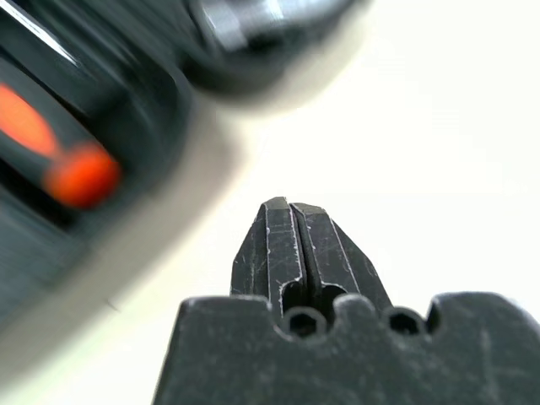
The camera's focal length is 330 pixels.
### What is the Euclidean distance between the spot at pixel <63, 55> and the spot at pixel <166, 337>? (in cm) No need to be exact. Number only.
11

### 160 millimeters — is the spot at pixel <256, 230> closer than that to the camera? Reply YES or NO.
YES

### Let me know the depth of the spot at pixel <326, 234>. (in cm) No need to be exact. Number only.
7

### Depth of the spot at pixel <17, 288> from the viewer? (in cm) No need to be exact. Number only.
10

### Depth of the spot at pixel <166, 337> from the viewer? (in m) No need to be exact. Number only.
0.11

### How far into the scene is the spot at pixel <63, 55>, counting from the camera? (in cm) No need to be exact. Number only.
13

